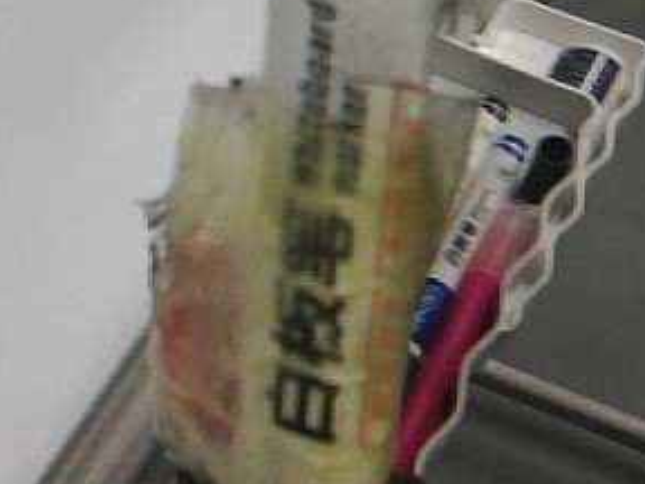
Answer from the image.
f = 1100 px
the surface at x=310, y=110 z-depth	8.8 centimeters.
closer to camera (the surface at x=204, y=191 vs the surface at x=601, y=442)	The surface at x=204, y=191.
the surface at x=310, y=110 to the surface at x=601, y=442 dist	110.9 centimeters.
